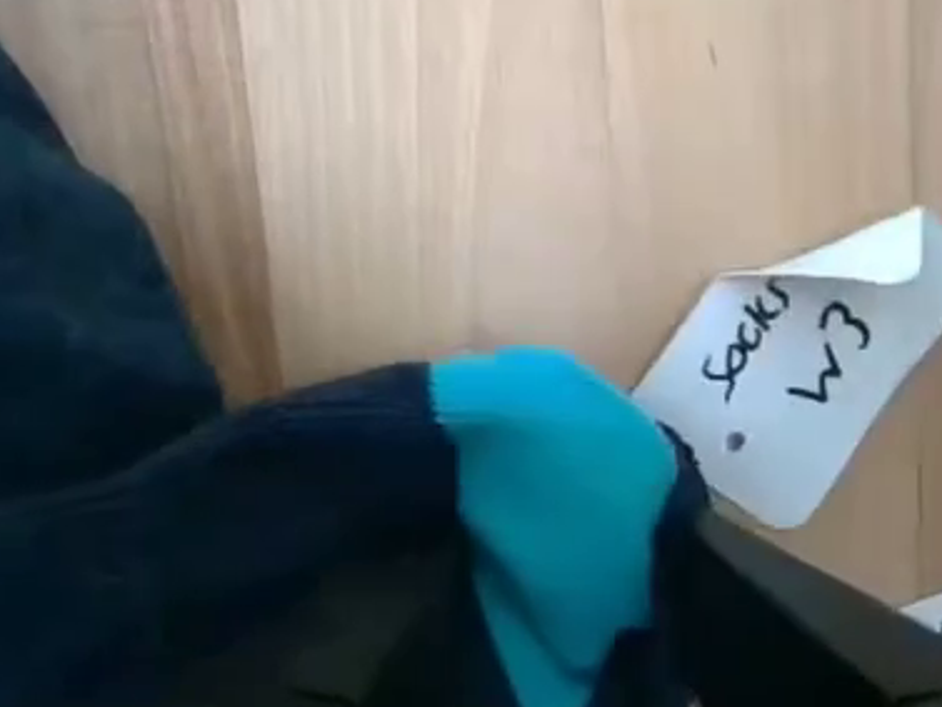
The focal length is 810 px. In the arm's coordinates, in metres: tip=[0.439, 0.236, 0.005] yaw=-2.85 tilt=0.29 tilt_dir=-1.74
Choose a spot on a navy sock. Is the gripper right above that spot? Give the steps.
Navy sock: at (555, 553)
Where the gripper would land: (570, 550)
Offset right in the image ≈ -0.005 m
Offset up in the image ≈ 0.004 m
Image right, in the arm's axes = (cos(yaw), sin(yaw)) = (cos(-2.85), sin(-2.85)) = (-0.958, -0.287)
Image up, in the arm's axes = (-sin(yaw), cos(yaw)) = (0.287, -0.958)
Move = offset right × image right + offset up × image up = -0.005 × (-0.958, -0.287) + 0.004 × (0.287, -0.958) = (0.006, -0.002) m
Target = tip + move = (0.439, 0.236) + (0.006, -0.002) = (0.445, 0.234) m
Length of the move = √(0.006² + (-0.002)²) = 0.006 m
Lined up (within 0.02 m)? 0.006 < 0.02, so yes
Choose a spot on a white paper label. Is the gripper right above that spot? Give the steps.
White paper label: at (823, 363)
Where the gripper would land: (570, 550)
Offset right in the image ≈ 0.036 m
Offset up in the image ≈ 0.026 m
Image right, in the arm's axes = (cos(yaw), sin(yaw)) = (cos(-2.85), sin(-2.85)) = (-0.958, -0.287)
Image up, in the arm's axes = (-sin(yaw), cos(yaw)) = (0.287, -0.958)
Move = offset right × image right + offset up × image up = 0.036 × (-0.958, -0.287) + 0.026 × (0.287, -0.958) = (-0.027, -0.035) m
Target = tip + move = (0.439, 0.236) + (-0.027, -0.035) = (0.412, 0.201) m
Length of the move = √((-0.027)² + (-0.035)²) = 0.044 m
Lined up (within 0.02 m)? 0.044 ≥ 0.02, so no
